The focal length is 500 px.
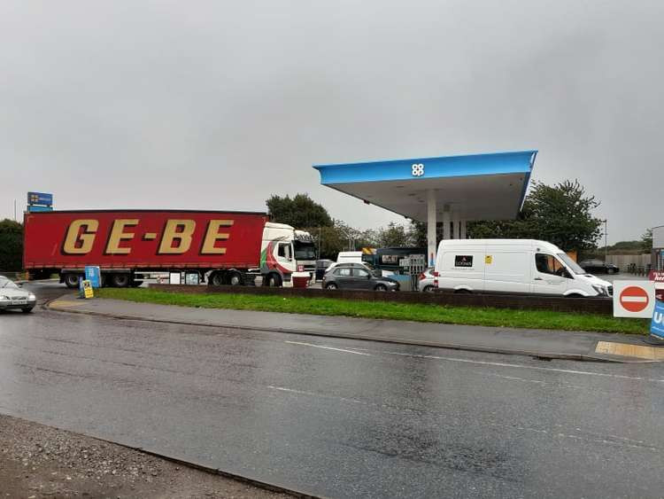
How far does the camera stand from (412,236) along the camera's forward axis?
68500 mm

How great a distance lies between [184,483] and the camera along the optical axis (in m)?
4.07

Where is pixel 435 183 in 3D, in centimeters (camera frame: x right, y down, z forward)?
(525, -334, 2564)

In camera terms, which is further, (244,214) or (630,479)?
(244,214)

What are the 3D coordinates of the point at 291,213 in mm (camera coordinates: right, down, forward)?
(-6308, -5684, 78812)

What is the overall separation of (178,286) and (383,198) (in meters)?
14.0

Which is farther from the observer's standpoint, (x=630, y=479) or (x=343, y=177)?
(x=343, y=177)

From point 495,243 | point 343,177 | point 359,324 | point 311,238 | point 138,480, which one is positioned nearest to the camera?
point 138,480

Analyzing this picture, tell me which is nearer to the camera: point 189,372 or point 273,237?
point 189,372

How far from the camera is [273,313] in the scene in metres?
16.8

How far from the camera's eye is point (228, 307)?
18188mm

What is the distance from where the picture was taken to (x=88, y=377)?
7.92m

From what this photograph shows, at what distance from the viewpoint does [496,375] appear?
8383 mm

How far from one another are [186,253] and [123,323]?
12.4 metres

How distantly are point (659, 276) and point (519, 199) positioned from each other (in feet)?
61.6

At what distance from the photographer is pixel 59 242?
27312mm

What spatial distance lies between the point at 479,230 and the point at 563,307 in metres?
44.9

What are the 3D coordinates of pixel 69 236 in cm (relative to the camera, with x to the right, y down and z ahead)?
(-1419, -72, 2720)

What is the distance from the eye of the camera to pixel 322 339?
12.1 meters

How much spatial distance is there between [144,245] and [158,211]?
6.63 feet

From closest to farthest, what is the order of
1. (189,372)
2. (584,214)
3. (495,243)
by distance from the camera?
(189,372)
(495,243)
(584,214)

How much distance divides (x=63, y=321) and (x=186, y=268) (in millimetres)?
12288

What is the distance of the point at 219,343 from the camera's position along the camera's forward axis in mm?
11430
